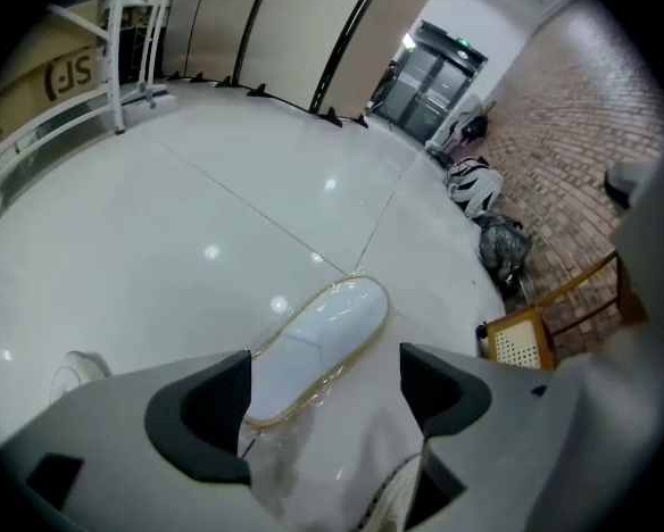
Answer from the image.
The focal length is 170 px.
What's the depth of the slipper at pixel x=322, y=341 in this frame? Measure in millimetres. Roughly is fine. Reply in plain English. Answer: The slipper at pixel x=322, y=341 sits about 219 mm away.
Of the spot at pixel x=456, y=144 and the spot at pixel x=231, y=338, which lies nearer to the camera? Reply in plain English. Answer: Looks like the spot at pixel x=231, y=338.
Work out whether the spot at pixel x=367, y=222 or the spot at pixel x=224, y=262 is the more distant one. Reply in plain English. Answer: The spot at pixel x=367, y=222, it's more distant.
